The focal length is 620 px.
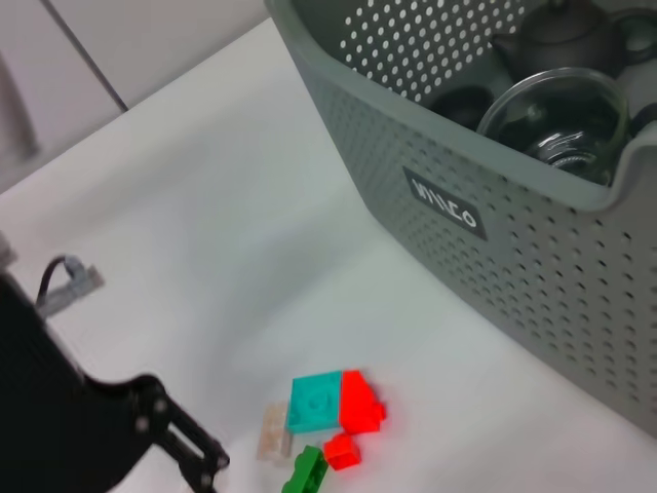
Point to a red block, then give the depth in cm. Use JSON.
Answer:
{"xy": [359, 401], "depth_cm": 33.4}

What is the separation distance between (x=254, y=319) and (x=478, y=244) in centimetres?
19.3

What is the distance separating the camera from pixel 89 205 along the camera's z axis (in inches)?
23.97

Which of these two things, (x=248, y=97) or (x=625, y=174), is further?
(x=248, y=97)

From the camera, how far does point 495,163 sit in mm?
209

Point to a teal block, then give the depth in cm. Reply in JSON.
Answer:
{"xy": [316, 401], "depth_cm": 35.0}

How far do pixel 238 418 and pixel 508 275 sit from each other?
0.622 feet

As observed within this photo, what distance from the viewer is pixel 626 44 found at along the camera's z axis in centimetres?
43.8

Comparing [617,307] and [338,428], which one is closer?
[617,307]

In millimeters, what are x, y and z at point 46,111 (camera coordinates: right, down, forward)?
(-320, -154, 698)

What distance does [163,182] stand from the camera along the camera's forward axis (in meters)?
0.586

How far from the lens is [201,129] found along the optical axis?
24.59 inches

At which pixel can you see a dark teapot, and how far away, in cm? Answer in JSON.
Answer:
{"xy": [554, 35], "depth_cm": 42.1}

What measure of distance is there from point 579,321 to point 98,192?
1.653 ft

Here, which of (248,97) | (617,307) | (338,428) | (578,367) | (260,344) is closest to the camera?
(617,307)

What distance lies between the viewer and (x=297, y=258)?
0.447m

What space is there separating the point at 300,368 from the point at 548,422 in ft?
0.485

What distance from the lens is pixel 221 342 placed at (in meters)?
0.421

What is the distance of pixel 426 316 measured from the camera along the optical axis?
370mm

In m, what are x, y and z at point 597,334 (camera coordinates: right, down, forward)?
(0.103, 0.033, 0.245)
